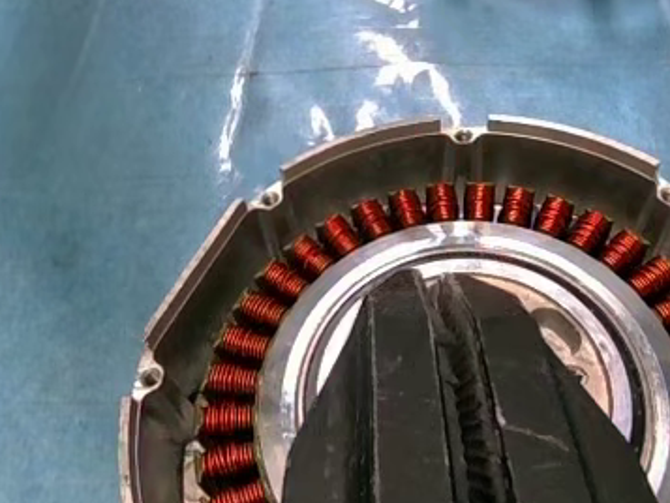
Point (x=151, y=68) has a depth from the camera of 0.185 m.
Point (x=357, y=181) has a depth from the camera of 0.128 m.
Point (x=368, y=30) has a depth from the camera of 0.187 m.
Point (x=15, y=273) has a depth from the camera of 0.155 m.
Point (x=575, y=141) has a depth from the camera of 0.122 m.
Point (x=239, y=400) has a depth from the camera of 0.112 m.
